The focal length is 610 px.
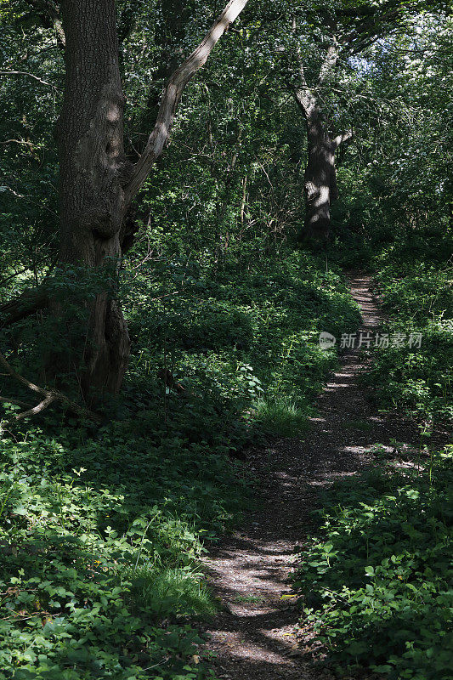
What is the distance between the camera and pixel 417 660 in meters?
2.81

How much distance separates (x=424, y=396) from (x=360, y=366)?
2944 mm

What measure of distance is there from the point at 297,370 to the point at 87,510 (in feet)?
19.2

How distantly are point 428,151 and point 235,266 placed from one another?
539 cm

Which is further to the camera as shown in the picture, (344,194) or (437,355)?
(344,194)

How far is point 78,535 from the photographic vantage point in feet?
13.4

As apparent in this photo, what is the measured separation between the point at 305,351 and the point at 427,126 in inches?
309

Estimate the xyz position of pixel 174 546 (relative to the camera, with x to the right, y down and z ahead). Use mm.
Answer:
(-388, 1550, 4535)

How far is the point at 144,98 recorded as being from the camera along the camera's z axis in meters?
11.9

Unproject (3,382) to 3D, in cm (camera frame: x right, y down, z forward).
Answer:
(-237, 45, 644)

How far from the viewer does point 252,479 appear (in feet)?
21.8

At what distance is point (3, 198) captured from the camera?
8297 mm

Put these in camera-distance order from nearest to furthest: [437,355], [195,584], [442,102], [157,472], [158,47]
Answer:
[195,584], [157,472], [437,355], [158,47], [442,102]

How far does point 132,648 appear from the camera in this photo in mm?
3266

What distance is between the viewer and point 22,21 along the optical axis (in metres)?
14.2

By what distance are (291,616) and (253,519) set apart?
1.73 meters

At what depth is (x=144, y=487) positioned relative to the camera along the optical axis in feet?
17.2

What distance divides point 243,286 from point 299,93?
7.49 meters

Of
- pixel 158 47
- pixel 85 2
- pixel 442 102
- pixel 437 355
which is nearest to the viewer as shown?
pixel 85 2

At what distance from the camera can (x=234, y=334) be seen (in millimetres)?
10414

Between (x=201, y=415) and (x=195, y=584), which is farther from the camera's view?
(x=201, y=415)

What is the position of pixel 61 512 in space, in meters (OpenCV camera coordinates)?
(-1.14, 1.19, 4.20)

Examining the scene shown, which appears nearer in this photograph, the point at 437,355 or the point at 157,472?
the point at 157,472
